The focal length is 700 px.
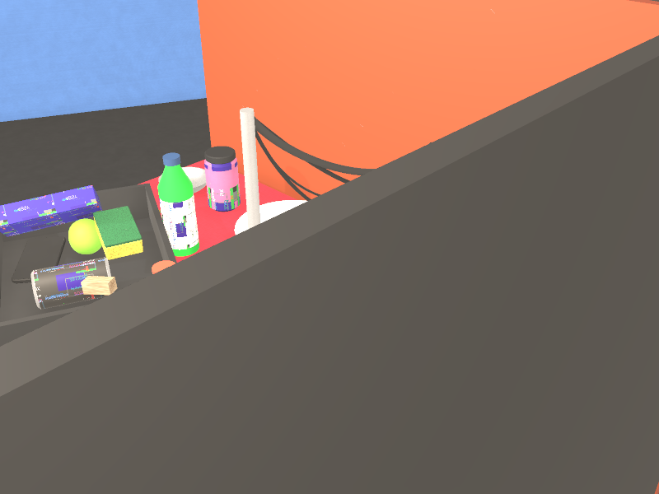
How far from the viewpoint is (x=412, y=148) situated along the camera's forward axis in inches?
49.73

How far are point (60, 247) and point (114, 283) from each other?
0.251 meters

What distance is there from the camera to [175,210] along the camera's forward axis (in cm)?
126.8

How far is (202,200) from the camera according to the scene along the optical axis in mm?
1512

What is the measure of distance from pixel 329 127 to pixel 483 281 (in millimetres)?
1053

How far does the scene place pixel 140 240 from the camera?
123.5 centimetres

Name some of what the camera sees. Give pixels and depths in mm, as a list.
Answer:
- block (99, 285): 1124 mm
- jar (222, 179): 1423 mm
- bottle (178, 207): 1265 mm
- phone (38, 257): 1296 mm

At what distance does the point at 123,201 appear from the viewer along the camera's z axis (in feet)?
4.606

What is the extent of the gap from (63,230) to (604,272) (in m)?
1.134

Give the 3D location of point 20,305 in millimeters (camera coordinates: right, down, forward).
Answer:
(-518, 99, 1181)

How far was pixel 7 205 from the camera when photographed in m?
1.202

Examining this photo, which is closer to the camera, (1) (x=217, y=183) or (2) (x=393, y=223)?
(2) (x=393, y=223)

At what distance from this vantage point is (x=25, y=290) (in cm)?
122.0

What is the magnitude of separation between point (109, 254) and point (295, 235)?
1040 millimetres

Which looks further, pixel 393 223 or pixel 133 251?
pixel 133 251

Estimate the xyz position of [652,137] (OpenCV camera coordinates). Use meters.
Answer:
(0.226, -0.076, 0.492)

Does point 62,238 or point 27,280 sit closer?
point 27,280

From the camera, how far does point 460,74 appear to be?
1132 mm
